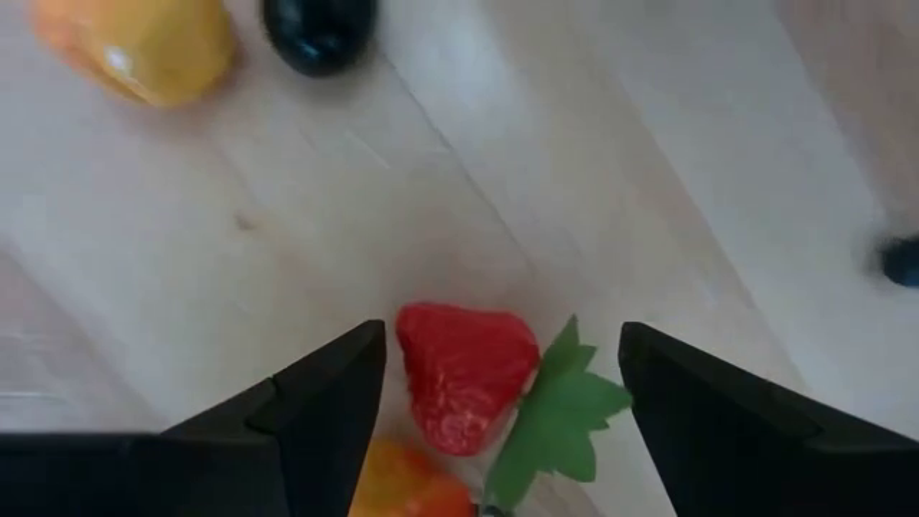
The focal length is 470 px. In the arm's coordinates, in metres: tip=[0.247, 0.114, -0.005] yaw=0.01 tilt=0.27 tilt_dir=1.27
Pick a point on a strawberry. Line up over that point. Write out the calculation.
Strawberry: at (463, 374)
Spot straight below the gripper: (505, 339)
Error right in the picture ≈ -0.011 m
Error up in the picture ≈ -0.005 m
Picture right, in the arm's axes = (cos(yaw), sin(yaw)) = (cos(0.01), sin(0.01)) = (1.000, 0.010)
Picture up, in the arm's axes = (-sin(yaw), cos(yaw)) = (-0.010, 1.000)
Move = error right × picture right + error up × picture up = -0.011 × (1.000, 0.010) + (-0.005) × (-0.010, 1.000) = (-0.011, -0.005) m
Target = tip + move = (0.247, 0.114) + (-0.011, -0.005) = (0.236, 0.109) m
Length of the move = √((-0.011)² + (-0.005)²) = 0.012 m
Lined up already (within 0.02 m)? 0.012 < 0.02, so yes
